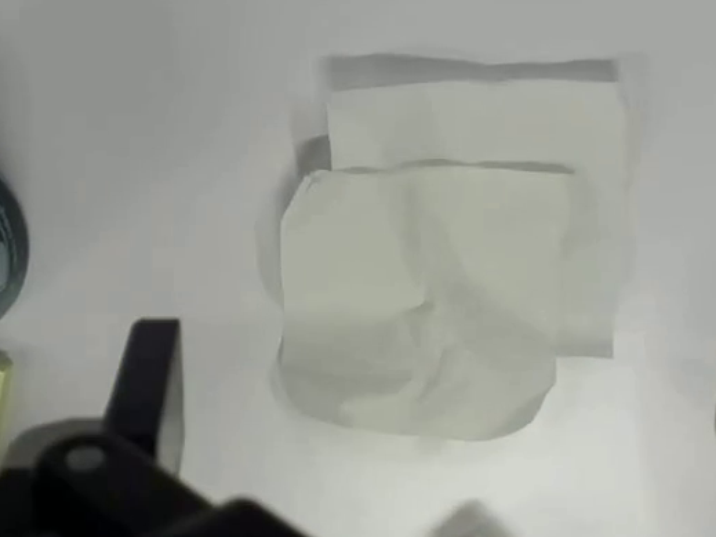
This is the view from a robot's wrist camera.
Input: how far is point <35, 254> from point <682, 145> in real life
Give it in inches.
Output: Approximately 11.1 in
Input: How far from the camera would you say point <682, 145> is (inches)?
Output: Approximately 16.5 in
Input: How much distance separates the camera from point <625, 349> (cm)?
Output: Approximately 45.2 cm
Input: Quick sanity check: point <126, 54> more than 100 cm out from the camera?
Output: No
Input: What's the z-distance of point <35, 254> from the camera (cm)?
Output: Approximately 45.3 cm
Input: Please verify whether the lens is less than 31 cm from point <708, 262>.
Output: No
